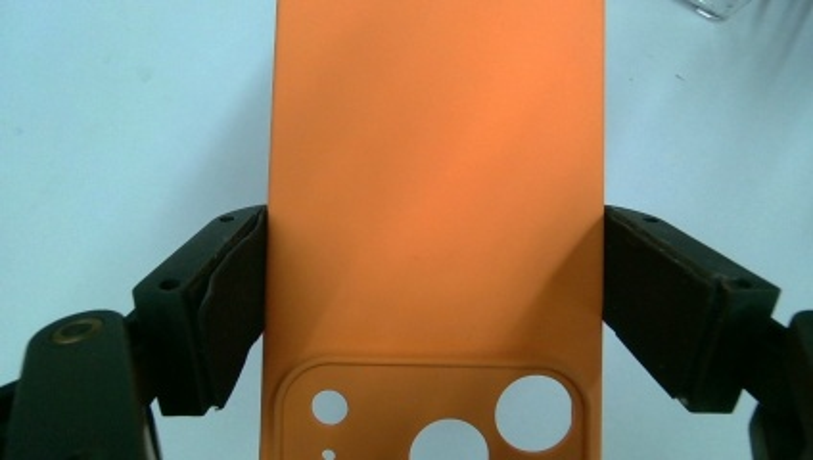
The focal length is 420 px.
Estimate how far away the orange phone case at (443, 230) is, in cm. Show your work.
Physical size ≈ 6.7 cm
Edges: (271, 230), (601, 230)
Size in pixels = 601 − 271 = 330 px
Depth = focal length × physical size ÷ size in pixels = 420 × 6.7 ÷ 330 = 8.5 cm
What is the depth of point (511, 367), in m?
0.082
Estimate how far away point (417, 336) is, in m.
0.081
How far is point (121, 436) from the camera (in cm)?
4.6
